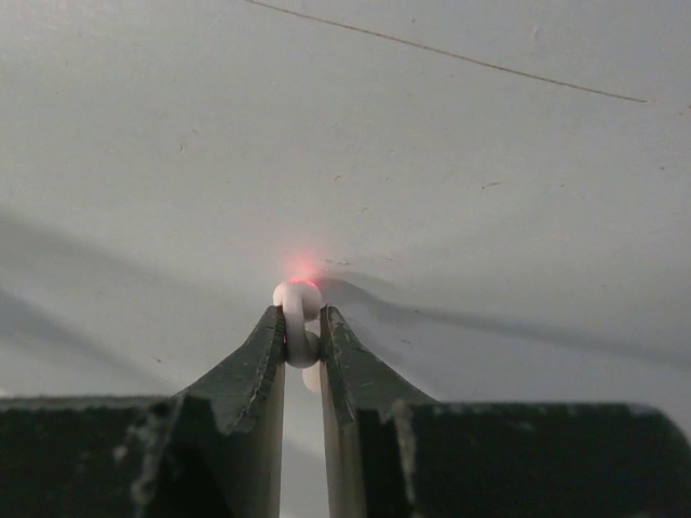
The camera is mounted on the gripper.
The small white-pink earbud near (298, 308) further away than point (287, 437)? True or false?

False.

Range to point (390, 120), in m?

Depth: 0.121 m.

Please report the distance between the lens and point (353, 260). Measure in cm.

It's 14.8 cm away.

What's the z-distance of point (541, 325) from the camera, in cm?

That's 14.5 cm.

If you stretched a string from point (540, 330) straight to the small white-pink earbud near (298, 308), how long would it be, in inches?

The distance is about 2.9 in.

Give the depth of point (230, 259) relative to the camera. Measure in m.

Around 0.160 m.

